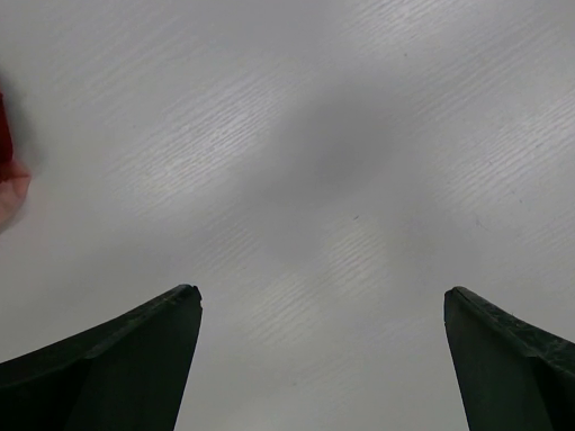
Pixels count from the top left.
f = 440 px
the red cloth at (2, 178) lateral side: left
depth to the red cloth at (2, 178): 23.7 cm
